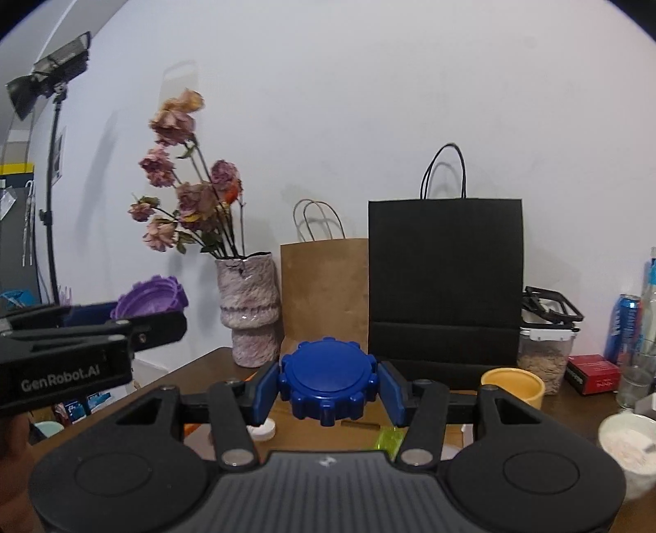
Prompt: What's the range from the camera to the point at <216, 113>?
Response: 68.1 centimetres

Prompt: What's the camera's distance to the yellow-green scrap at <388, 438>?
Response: 35.1 centimetres

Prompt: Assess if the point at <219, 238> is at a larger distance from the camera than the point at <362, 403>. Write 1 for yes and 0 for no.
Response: 1

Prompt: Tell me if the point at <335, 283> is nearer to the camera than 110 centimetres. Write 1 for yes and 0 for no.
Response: 1

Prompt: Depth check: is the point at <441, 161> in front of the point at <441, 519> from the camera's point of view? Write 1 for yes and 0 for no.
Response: 0

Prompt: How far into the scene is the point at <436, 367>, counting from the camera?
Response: 47.5 centimetres

